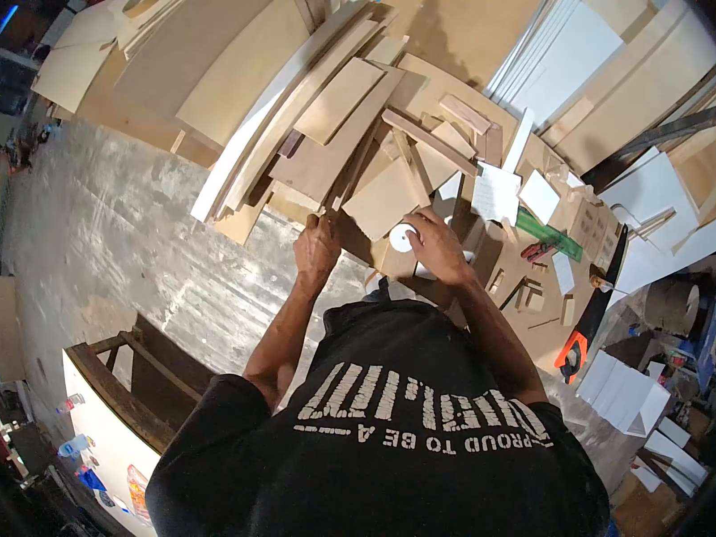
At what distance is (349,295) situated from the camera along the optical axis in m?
1.47

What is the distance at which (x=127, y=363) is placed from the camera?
61.32 inches

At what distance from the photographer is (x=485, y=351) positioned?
35.7 cm

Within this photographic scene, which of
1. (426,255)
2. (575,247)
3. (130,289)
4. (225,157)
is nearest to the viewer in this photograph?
(426,255)

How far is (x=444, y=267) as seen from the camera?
432 millimetres

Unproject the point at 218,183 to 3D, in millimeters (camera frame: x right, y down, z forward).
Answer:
(-299, -181, 516)

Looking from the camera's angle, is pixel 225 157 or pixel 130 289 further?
pixel 130 289

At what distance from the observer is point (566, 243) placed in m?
0.59

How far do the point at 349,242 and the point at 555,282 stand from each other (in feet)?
1.83

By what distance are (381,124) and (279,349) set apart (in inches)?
19.96

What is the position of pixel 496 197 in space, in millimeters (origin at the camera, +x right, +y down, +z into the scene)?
(319, -161, 561)

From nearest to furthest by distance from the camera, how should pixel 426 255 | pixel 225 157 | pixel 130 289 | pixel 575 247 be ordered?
pixel 426 255 < pixel 225 157 < pixel 575 247 < pixel 130 289

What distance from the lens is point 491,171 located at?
556 millimetres

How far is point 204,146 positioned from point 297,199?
239 mm

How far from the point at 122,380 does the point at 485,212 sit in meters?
2.73

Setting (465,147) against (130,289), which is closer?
(465,147)

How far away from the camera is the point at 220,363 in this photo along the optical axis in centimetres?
151.6

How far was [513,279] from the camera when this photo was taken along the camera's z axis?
602mm

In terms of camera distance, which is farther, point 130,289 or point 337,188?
point 130,289

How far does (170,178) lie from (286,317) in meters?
1.60

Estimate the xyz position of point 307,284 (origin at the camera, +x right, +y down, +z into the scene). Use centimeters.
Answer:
(-8.9, 2.9, 48.0)

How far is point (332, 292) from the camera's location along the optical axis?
1.49 meters

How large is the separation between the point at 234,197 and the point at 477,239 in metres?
0.54
